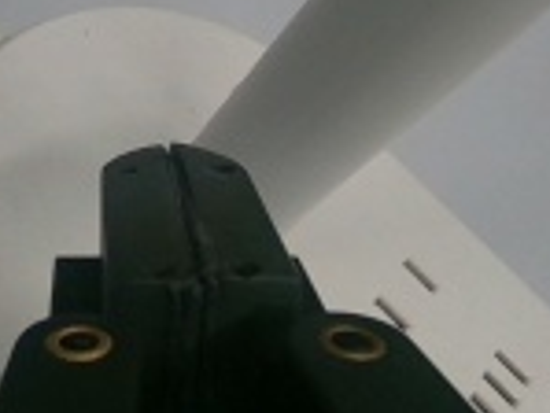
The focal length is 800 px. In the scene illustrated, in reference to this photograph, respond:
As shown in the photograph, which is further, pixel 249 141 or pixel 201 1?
pixel 201 1

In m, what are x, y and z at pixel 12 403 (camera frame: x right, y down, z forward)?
(-0.021, 0.016, 0.061)

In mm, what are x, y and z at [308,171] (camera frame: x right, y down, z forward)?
(3, -4, 100)

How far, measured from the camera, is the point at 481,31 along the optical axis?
0.097 meters

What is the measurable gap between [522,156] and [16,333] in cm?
18.1

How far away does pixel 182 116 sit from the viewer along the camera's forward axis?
0.511 ft

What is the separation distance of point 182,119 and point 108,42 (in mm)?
22

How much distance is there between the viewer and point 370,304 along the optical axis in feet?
0.520

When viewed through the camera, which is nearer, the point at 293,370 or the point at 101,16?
the point at 293,370

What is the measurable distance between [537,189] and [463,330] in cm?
9.9

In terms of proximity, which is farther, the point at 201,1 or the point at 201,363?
the point at 201,1

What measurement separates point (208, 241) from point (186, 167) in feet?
0.058

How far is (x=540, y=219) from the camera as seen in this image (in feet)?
0.814

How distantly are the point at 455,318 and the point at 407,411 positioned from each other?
103 millimetres

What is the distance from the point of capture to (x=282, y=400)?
0.076 meters

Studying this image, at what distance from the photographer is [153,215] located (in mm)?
89

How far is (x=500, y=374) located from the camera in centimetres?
16.7

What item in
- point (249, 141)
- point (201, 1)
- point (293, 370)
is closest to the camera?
point (293, 370)

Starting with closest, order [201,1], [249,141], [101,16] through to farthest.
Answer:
[249,141]
[101,16]
[201,1]

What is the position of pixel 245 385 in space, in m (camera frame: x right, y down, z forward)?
(-0.003, 0.017, 0.080)

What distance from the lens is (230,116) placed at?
106mm

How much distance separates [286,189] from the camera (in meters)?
0.106
